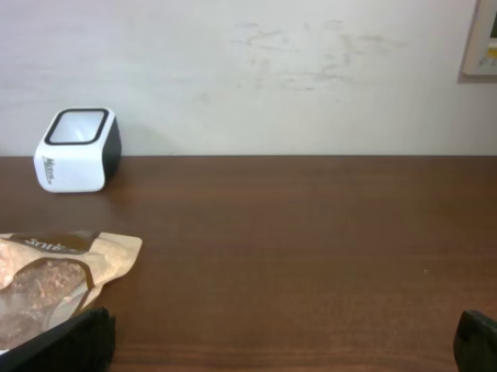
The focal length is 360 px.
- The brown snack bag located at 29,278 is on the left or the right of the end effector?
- Left.
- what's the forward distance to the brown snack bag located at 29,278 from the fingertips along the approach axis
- 0.170 m.
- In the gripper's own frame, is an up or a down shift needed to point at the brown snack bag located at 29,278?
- Down.
